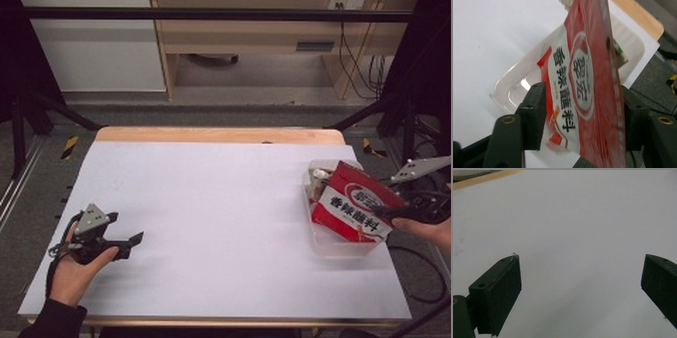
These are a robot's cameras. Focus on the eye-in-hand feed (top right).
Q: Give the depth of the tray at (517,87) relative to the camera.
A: 28.2 cm
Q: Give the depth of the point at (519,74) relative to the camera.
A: 29.0 cm
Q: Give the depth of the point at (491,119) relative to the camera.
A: 25.6 cm
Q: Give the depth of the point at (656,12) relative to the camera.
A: 132.9 cm
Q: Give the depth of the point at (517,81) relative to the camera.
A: 28.5 cm
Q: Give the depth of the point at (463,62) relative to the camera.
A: 27.2 cm
